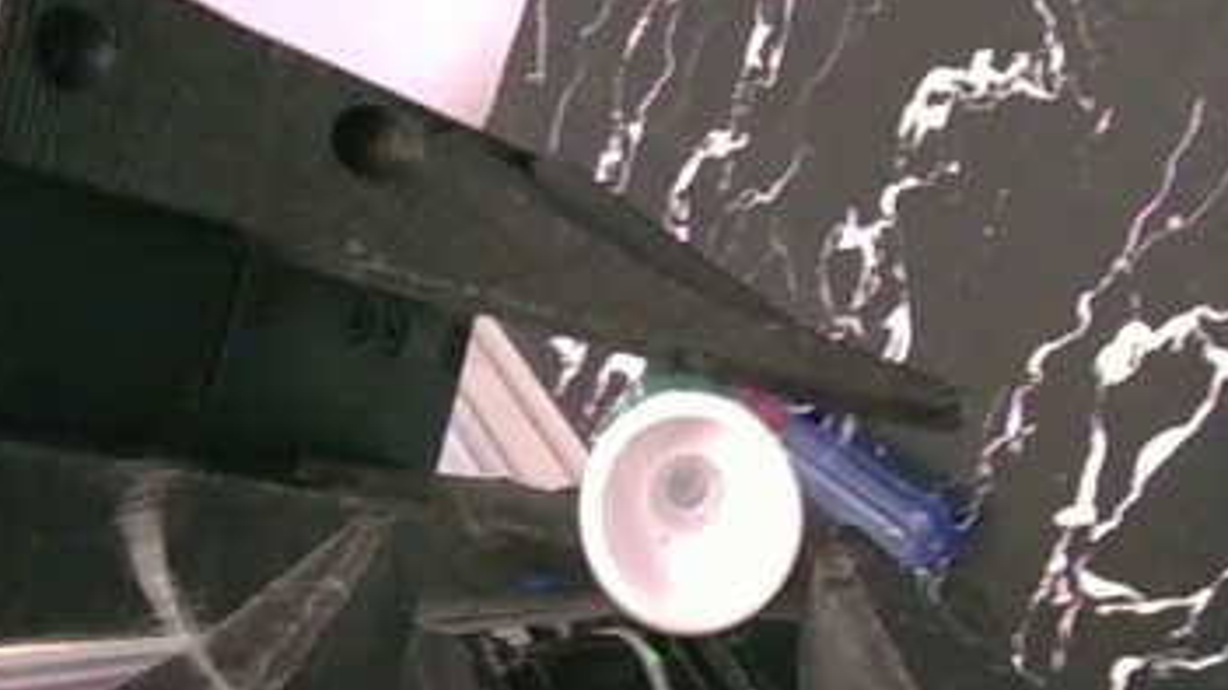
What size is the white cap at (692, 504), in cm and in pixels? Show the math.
Actual size ~ 2.3 cm
Endpoints: (692, 394), (692, 635)
Apparent size = 635 - 394 = 241 px
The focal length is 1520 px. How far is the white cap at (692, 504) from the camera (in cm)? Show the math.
Distance from the camera = focal length * actual size / apparent size = 1520 * 2.3 / 241 = 14.5 cm
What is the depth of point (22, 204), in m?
0.16
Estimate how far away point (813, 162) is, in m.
0.52
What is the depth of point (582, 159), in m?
0.63
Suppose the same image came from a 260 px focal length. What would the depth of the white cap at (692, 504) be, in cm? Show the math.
Distance from the camera = focal length * actual size / apparent size = 260 * 2.3 / 241 = 2.5 cm
